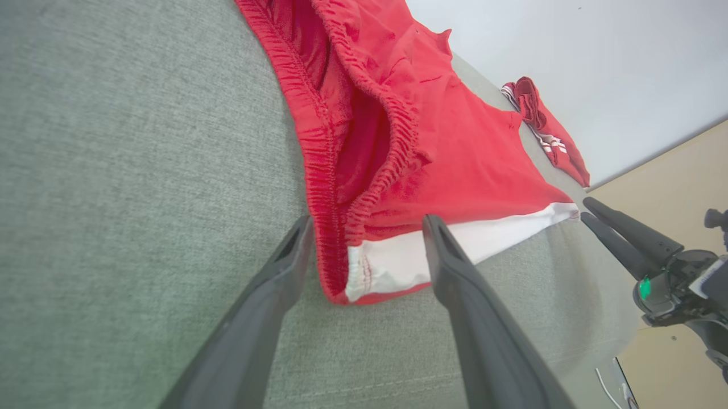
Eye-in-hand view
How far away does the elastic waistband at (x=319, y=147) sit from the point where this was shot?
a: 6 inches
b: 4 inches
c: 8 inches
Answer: a: 6 inches
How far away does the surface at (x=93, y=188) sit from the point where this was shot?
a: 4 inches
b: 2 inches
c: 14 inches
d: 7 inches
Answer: a: 4 inches
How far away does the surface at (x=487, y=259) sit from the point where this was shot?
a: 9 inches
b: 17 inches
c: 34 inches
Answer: a: 9 inches
